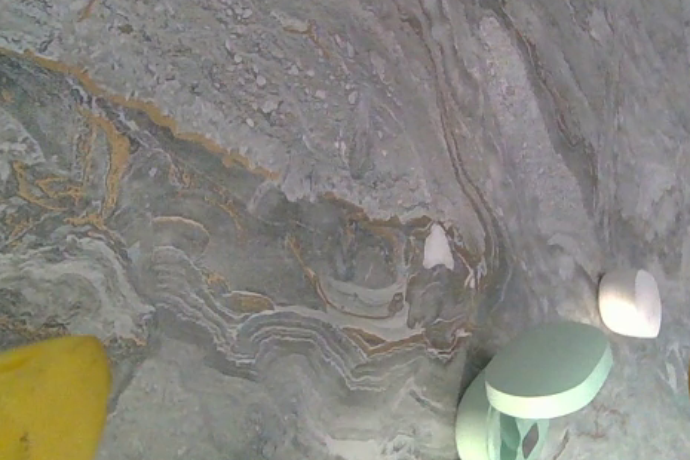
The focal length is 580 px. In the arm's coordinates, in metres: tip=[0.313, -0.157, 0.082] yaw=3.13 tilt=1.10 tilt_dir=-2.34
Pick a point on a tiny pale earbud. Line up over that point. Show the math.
Tiny pale earbud: at (629, 303)
Where the gripper would land: (155, 343)
Error right in the picture ≈ 0.300 m
Error up in the picture ≈ 0.006 m
Picture right, in the arm's axes = (cos(yaw), sin(yaw)) = (cos(3.13), sin(3.13)) = (-1.000, 0.012)
Picture up, in the arm's axes = (-sin(yaw), cos(yaw)) = (-0.012, -1.000)
Move = error right · picture right + error up · picture up = 0.300 · (-1.000, 0.012) + 0.006 · (-0.012, -1.000) = (-0.300, -0.002) m
Goal = tip + move = (0.313, -0.157) + (-0.300, -0.002) = (0.013, -0.159) m
Length of the move = √((-0.300)² + (-0.002)²) = 0.300 m
Lined up to begin with (within 0.02 m)? 0.300 ≥ 0.02, so no
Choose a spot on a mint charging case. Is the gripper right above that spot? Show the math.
Mint charging case: at (506, 442)
Where the gripper would land: (155, 343)
Error right in the picture ≈ 0.140 m
Error up in the picture ≈ -0.043 m
Picture right, in the arm's axes = (cos(yaw), sin(yaw)) = (cos(3.13), sin(3.13)) = (-1.000, 0.012)
Picture up, in the arm's axes = (-sin(yaw), cos(yaw)) = (-0.012, -1.000)
Move = error right · picture right + error up · picture up = 0.140 · (-1.000, 0.012) + (-0.043) · (-0.012, -1.000) = (-0.139, 0.045) m
Goal = tip + move = (0.313, -0.157) + (-0.139, 0.045) = (0.174, -0.112) m
Length of the move = √((-0.139)² + 0.045²) = 0.146 m
Lined up (within 0.02 m)? 0.146 ≥ 0.02, so no
